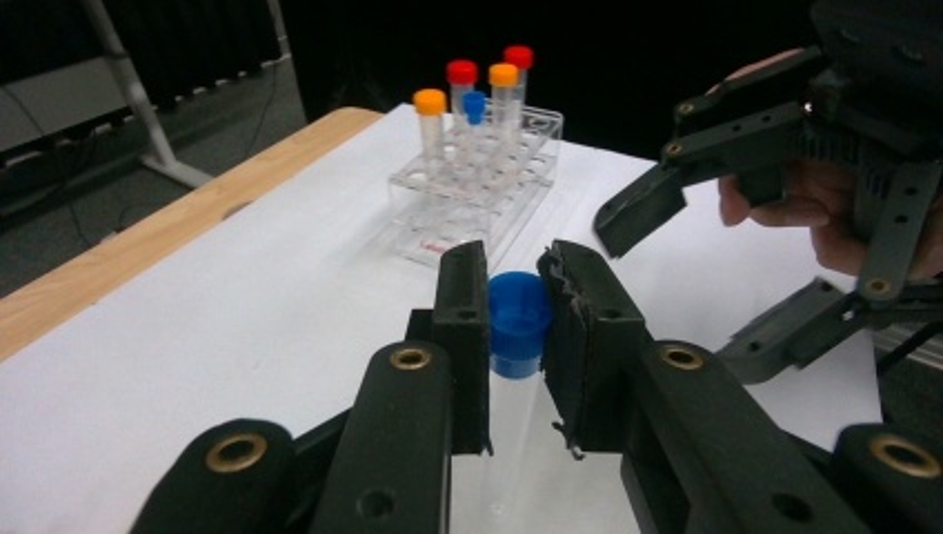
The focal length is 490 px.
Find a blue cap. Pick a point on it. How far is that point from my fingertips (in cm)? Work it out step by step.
Where the fingertips would meet: pixel (512, 300), depth ≈ 11.4 cm
Blue cap: pixel (519, 303), depth ≈ 9.8 cm
Forward = object depth - fingertip depth = 9.8 - 11.4 = -1.6 cm
Right of the fingertips ≈ 0.0 cm
Down from the fingertips ≈ 0.0 cm
Total distance = √(forward² + right² + down²) = √((-1.6)² + 0.0² + 0.0²) = 1.6 cm
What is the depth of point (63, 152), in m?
1.770
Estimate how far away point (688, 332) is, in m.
0.329
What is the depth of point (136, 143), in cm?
182.5
